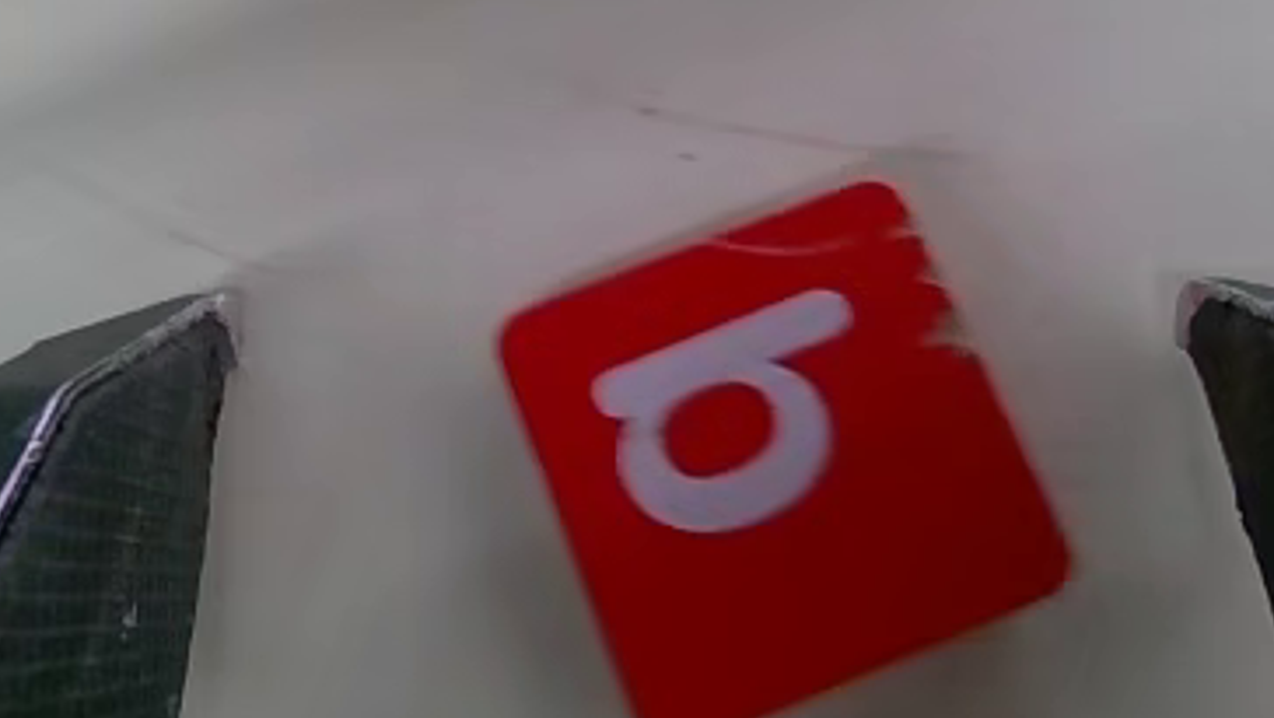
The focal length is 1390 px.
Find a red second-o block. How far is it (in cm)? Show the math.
Position in the image: (799, 499)
Endpoints: (695, 248), (867, 669)
Size in the image = √((867 - 695)² + (669 - 248)²) = 455 px
Actual size ≈ 3.1 cm
Depth = focal length · actual size / size in the image = 1390 · 3.1 / 455 = 9.5 cm
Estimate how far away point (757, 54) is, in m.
0.109
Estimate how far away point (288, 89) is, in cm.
10.9
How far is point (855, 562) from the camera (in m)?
0.092
